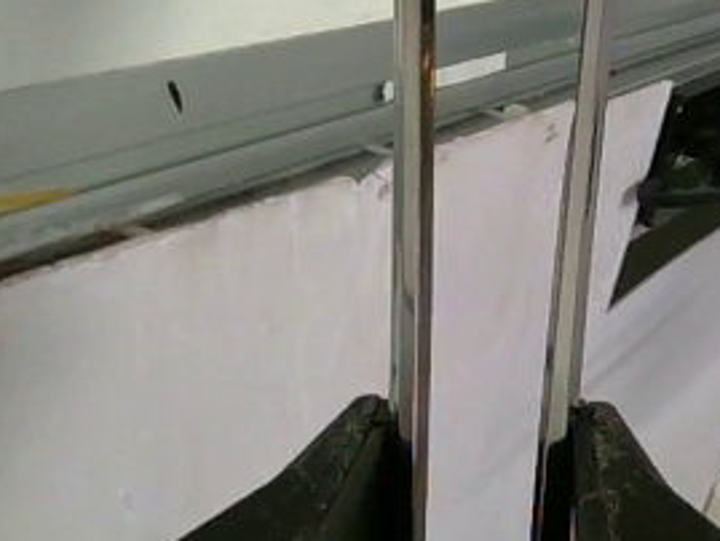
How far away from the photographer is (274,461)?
1.092 feet

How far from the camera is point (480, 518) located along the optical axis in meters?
0.499

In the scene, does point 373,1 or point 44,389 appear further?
point 373,1

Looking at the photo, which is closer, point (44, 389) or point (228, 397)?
point (44, 389)

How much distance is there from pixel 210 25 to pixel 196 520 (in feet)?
0.469

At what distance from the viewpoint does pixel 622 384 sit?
0.606 meters

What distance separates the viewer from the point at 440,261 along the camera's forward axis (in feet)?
1.198

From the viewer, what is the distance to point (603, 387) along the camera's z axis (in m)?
0.576

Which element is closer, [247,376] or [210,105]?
[210,105]

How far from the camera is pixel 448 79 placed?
1.110 feet

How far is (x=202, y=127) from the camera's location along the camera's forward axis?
26.3cm

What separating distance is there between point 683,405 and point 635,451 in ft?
2.166

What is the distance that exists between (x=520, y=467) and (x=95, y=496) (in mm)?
286

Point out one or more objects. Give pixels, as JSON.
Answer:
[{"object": "tong blades", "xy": [405, 54]}]

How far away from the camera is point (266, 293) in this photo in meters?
0.295

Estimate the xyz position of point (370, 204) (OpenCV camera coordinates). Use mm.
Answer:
(4, -19, 317)

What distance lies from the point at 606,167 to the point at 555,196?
1.89 inches

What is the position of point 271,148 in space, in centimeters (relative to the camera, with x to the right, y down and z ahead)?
(-2.2, -3.2, 28.7)
